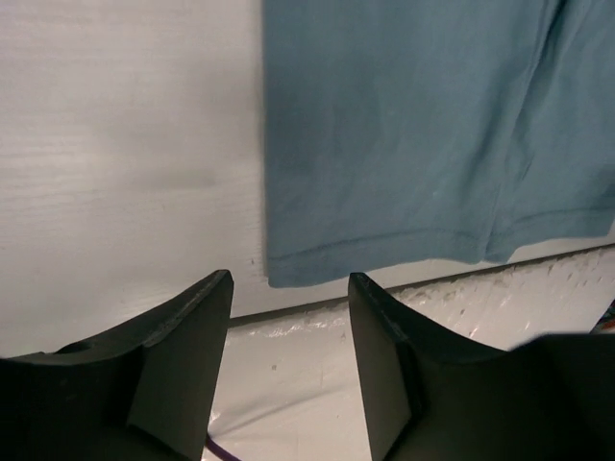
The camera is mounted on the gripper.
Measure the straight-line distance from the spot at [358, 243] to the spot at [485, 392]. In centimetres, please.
18.3 cm

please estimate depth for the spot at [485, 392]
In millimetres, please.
45 mm

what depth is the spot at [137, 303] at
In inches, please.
7.9 in

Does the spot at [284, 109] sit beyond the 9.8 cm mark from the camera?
Yes

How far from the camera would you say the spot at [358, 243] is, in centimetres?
22.7 cm

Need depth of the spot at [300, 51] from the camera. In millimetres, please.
157 mm

